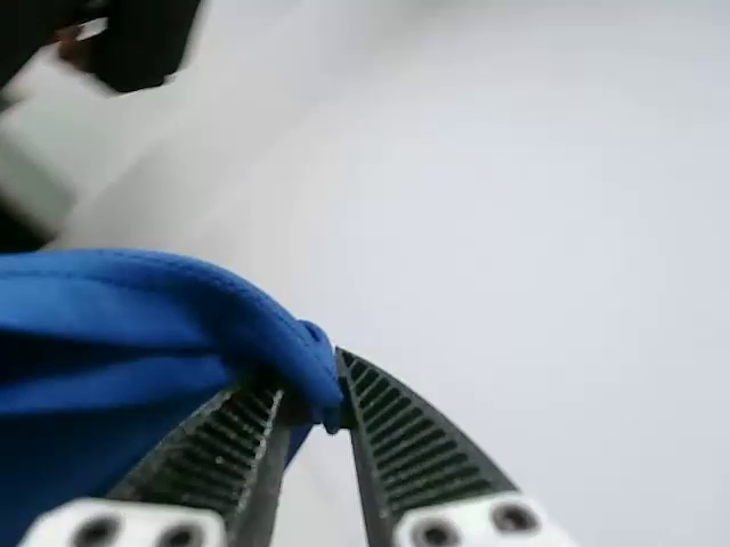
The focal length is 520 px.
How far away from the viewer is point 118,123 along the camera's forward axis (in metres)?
1.26

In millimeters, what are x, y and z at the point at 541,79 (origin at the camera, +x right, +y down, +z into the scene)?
(291, -299, 830)

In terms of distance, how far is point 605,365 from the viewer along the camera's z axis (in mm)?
603

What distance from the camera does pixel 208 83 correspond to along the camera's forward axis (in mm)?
1187

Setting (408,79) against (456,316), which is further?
(408,79)

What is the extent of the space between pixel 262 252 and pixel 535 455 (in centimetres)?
53.3

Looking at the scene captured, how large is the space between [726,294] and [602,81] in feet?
1.21

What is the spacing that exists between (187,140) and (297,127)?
0.28m

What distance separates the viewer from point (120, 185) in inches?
45.54

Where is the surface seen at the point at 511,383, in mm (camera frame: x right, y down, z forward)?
(186, 142, 632)

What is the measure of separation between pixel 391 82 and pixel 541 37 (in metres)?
0.26

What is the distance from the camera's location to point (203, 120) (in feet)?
3.72

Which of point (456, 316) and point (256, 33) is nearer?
point (456, 316)

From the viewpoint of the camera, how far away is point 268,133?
1030 millimetres

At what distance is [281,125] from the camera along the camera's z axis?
1024 mm

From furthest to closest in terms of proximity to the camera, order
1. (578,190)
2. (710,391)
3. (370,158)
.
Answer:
(370,158)
(578,190)
(710,391)

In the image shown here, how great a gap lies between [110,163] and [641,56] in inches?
42.91

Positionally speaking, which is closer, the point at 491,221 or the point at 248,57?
the point at 491,221

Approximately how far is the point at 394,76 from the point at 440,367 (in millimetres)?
563

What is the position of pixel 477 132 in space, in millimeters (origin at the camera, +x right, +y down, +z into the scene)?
(189, -214, 829)

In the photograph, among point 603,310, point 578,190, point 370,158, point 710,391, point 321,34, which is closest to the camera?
point 710,391

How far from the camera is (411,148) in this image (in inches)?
34.05

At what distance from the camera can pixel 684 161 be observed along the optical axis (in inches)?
26.86
